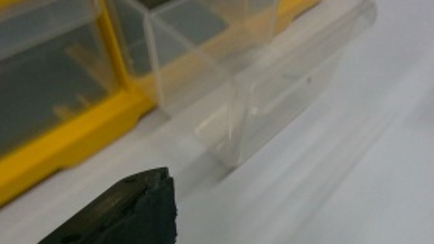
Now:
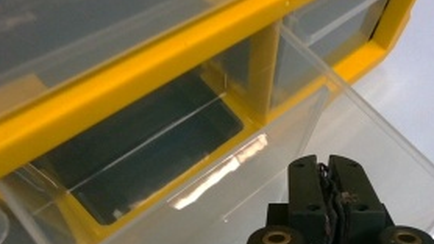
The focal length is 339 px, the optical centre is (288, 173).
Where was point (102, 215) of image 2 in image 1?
[136, 71]
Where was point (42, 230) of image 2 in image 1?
[127, 6]
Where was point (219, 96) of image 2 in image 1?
[209, 9]
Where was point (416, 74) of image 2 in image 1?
hidden
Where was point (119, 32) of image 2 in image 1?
out of view
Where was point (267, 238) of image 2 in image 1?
on the gripper
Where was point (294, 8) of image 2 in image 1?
out of view
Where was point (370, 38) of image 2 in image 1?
out of view
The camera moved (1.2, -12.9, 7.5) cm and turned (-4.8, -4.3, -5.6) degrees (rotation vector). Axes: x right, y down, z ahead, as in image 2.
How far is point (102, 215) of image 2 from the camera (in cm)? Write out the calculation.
Match in image 1: (136, 71)
Lens distortion: small
Without the rotation = (136, 71) rotated by (4.8, 4.3, 5.6) degrees = (173, 29)
Disparity in y = 29 - 215 = -186 px
Pixels from centre = 29 - 173 = -144 px
Depth = (focal length * move down - pixels from centre * move ahead) / disparity = (339 * (-12.9) - (-144) * 7.5) / (-186) = (-4373.1 - (-1080)) / (-186) = -3293.1 / (-186) = 17.7 cm
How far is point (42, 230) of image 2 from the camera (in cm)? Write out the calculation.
Match in image 1: (127, 6)
Lens distortion: small
Without the rotation = (127, 6) rotated by (4.8, 4.3, 5.6) degrees = (169, -39)
Disparity in y = -39 - 230 = -269 px
Pixels from centre = -39 - 173 = -212 px
Depth = (focal length * move down - pixels from centre * move ahead) / disparity = (339 * (-12.9) - (-212) * 7.5) / (-269) = (-4373.1 - (-1590)) / (-269) = -2783.1 / (-269) = 10.3 cm
